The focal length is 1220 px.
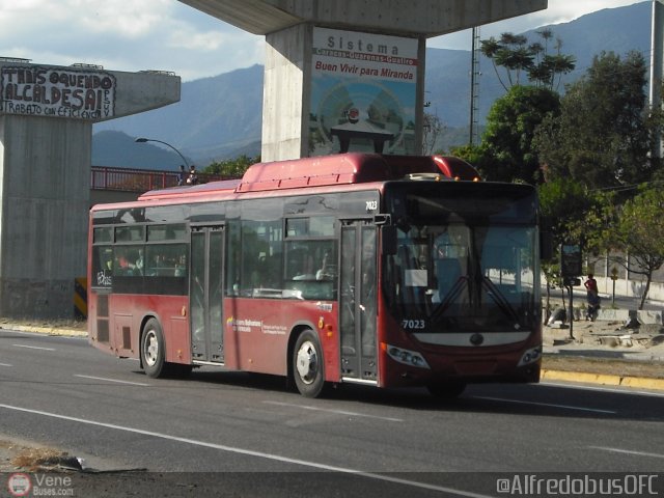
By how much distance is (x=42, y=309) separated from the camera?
47562mm

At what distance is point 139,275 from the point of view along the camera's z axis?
69.7 ft

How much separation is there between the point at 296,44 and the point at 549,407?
13.2 m

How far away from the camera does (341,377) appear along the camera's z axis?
16.1 meters

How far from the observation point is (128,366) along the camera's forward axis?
23344mm

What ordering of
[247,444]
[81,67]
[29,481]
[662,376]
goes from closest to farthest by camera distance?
[29,481]
[247,444]
[662,376]
[81,67]

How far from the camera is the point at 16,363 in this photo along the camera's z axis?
23344mm

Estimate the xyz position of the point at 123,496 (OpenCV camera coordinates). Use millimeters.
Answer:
(-1550, 1843, 9109)

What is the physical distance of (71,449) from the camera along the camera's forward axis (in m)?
11.9

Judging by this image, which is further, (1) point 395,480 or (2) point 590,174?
(2) point 590,174

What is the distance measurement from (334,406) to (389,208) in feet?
8.82

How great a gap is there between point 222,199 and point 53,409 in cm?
492

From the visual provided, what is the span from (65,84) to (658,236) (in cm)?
2330

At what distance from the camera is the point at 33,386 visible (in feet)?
60.6

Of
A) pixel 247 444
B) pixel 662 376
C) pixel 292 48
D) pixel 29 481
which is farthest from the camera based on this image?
pixel 292 48

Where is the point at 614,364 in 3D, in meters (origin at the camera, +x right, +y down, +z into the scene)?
(5.27, 2.16, 22.80)

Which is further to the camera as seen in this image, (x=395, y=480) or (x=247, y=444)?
(x=247, y=444)

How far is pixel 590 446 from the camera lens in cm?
1212

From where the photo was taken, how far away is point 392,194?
15.6 metres

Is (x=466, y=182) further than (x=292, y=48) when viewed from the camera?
No

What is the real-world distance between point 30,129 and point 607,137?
112ft

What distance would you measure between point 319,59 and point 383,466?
1729cm

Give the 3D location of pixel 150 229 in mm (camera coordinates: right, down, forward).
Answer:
(-3095, -328, 20906)
